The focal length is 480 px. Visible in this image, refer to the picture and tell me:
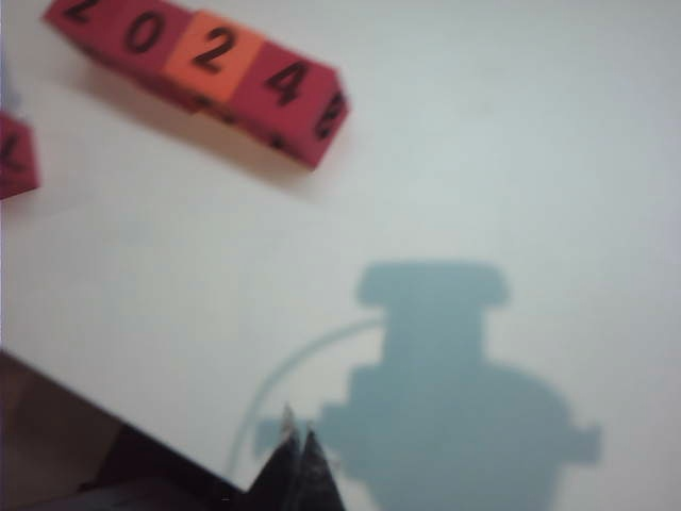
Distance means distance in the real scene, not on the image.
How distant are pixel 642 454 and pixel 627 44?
0.253 m

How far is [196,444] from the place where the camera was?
0.999 feet

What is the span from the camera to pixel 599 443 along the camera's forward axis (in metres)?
0.270

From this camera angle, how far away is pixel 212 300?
32.3 cm

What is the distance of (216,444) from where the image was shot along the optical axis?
11.91 inches

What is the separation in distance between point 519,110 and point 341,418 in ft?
0.748

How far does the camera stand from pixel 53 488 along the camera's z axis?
41.86 inches

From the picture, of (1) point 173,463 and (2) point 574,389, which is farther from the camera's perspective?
(1) point 173,463

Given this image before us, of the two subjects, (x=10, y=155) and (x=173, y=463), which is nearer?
(x=10, y=155)

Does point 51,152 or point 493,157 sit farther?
point 51,152

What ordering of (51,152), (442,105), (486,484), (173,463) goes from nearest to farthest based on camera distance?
1. (486,484)
2. (442,105)
3. (51,152)
4. (173,463)

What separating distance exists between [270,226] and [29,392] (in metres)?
1.097

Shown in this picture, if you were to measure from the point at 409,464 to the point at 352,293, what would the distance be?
10.6 cm

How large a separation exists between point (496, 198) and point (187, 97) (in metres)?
0.214

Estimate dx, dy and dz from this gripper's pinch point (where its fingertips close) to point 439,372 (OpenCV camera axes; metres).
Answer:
(0.065, 0.034, 0.196)

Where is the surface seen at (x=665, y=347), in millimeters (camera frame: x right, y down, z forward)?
(181, 53, 276)

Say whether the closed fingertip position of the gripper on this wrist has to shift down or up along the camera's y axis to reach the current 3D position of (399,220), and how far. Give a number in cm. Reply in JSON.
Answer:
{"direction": "up", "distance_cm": 5.9}

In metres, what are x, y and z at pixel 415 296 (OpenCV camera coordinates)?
(0.043, 0.027, 0.303)

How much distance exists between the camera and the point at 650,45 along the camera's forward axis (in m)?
0.315

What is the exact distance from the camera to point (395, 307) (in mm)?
303

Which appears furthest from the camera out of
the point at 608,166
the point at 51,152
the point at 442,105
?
the point at 51,152

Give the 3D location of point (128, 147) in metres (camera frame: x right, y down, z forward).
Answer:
(-0.160, -0.078, 0.356)

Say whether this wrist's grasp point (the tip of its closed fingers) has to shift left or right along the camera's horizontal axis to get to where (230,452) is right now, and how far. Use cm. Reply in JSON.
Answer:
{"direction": "left", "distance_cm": 6.3}

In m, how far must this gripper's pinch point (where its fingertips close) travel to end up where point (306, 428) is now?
0.212

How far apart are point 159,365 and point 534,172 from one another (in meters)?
0.273

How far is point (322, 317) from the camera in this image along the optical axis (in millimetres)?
309

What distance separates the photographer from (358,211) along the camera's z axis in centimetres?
32.0
